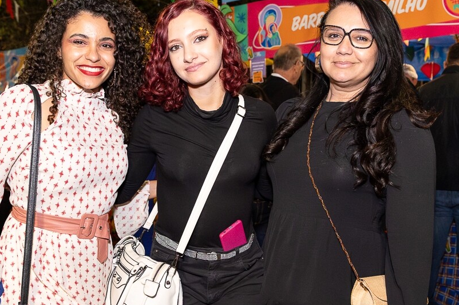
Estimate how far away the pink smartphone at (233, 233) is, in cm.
226.2
